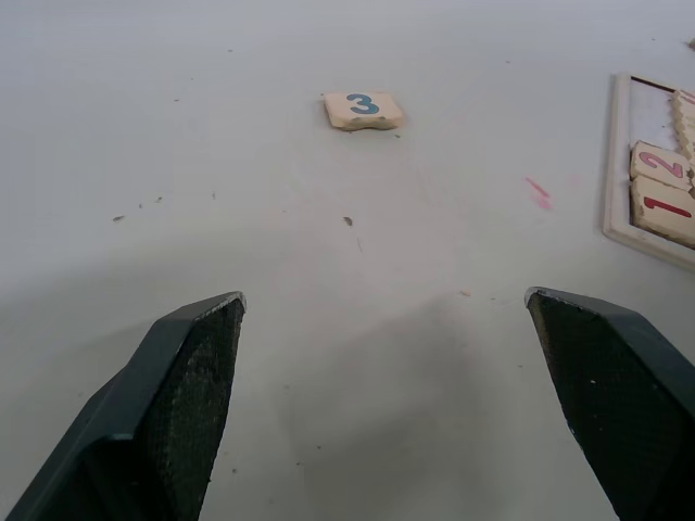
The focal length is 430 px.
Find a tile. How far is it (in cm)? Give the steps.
Pixel: (353, 111)
Edge pixels: (327, 111), (400, 109)
Apparent size = √((400 - 327)² + (111 - 109)²) = 73 px
Actual size ≈ 3.6 cm
Depth = focal length × actual size / apparent size = 430 × 3.6 / 73 = 21.2 cm
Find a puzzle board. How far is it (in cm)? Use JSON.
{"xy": [643, 109], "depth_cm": 26.7}
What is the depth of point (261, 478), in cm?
9.9
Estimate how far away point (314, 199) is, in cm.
16.6
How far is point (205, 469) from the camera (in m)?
0.07
